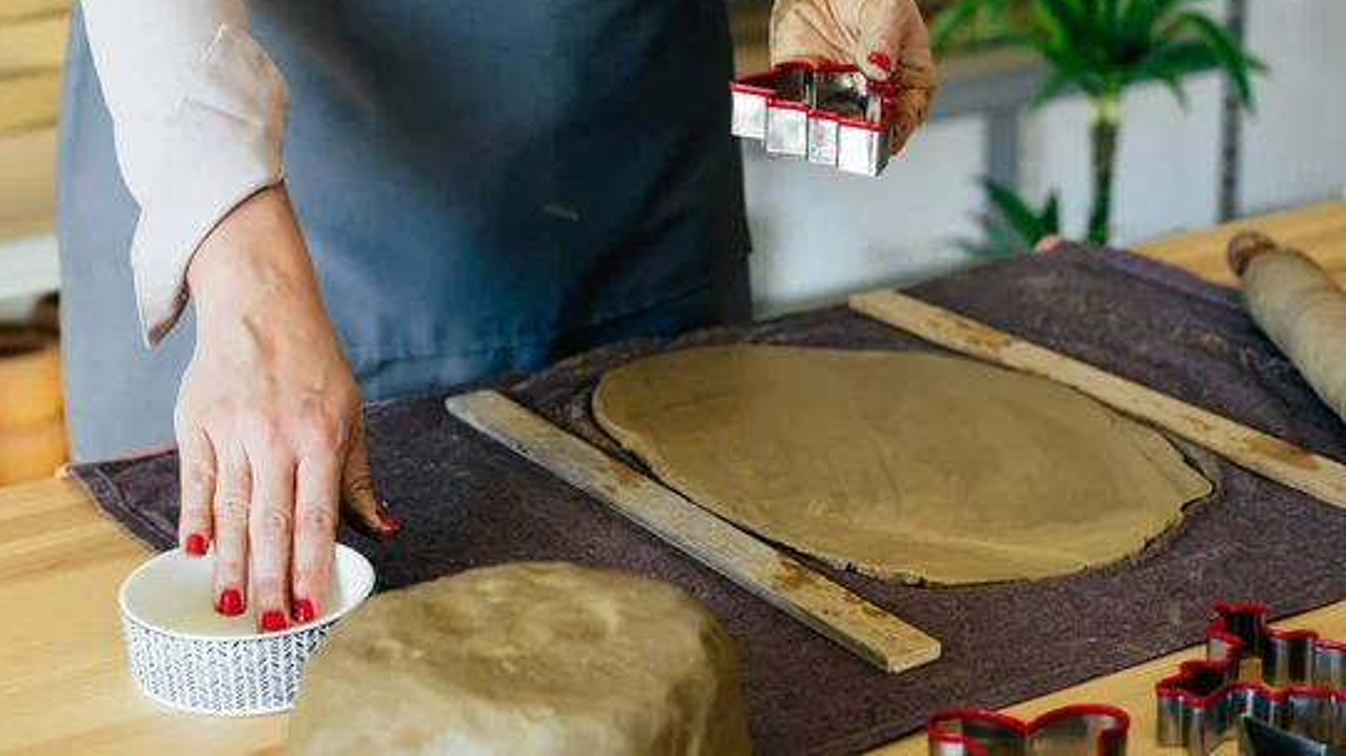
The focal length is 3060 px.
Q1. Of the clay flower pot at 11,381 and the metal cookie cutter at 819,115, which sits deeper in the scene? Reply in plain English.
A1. the clay flower pot

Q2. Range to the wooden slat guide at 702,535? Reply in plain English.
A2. Roughly 4.8 feet from the viewpoint.

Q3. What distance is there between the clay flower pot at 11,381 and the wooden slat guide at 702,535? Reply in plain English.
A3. Just about 3.5 feet.

